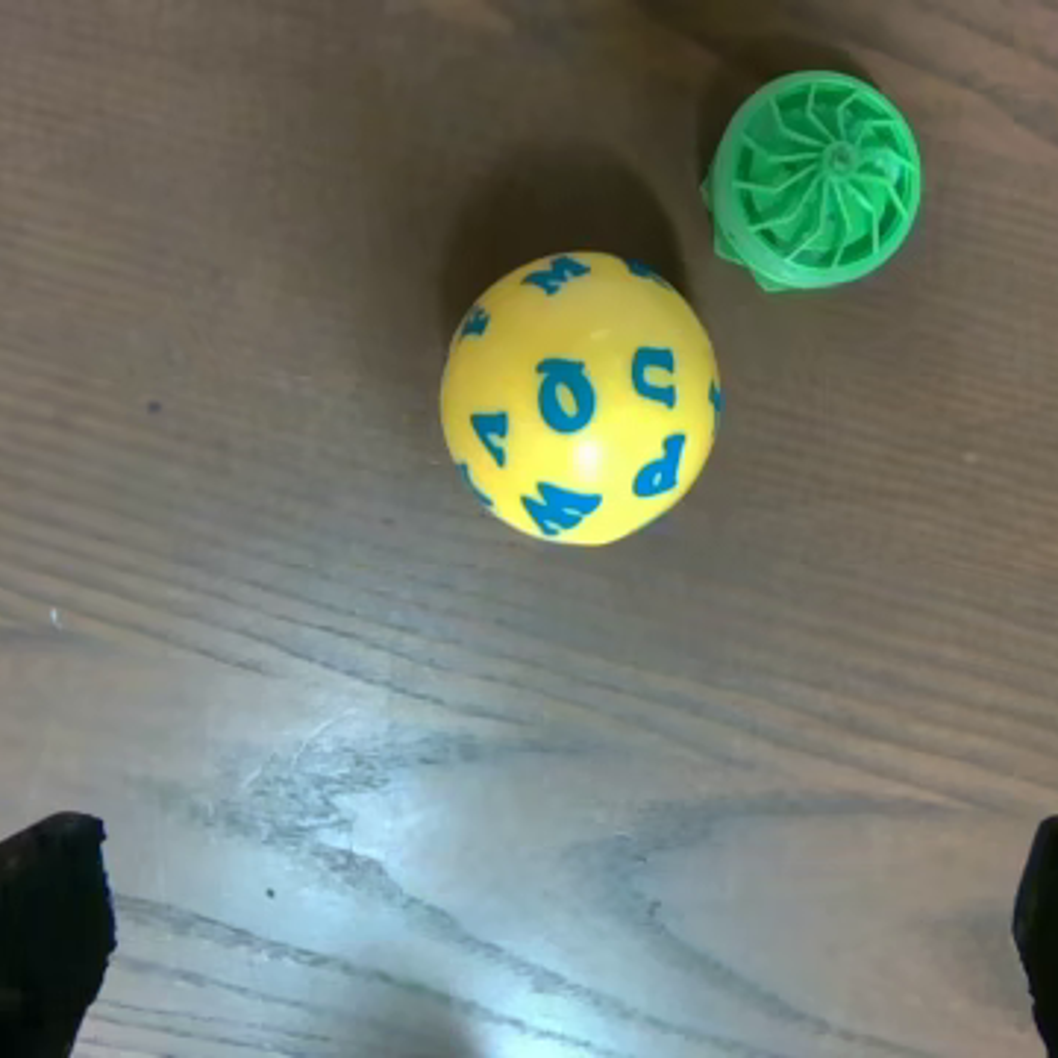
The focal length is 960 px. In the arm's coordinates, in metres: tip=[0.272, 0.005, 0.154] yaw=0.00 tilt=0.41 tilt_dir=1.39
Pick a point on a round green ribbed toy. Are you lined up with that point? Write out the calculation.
Round green ribbed toy: pixel (815, 177)
Going straight down, the gripper lands at: (499, 621)
Offset right in the image: about 0.073 m
Offset up in the image: about 0.111 m
Image right, in the arm's axes = (cos(yaw), sin(yaw)) = (cos(0.00), sin(0.00)) = (1.000, 0.000)
Image up, in the arm's axes = (-sin(yaw), cos(yaw)) = (0.000, 1.000)
Move = offset right * image right + offset up * image up = 0.073 * (1.000, 0.000) + 0.111 * (0.000, 1.000) = (0.073, 0.111) m
New position = tip + move = (0.272, 0.005) + (0.073, 0.111) = (0.345, 0.116) m
Length of the move = sqrt(0.073^2 + 0.111^2) = 0.133 m
Lined up (within 0.02 m)? 0.133 >= 0.02, so no
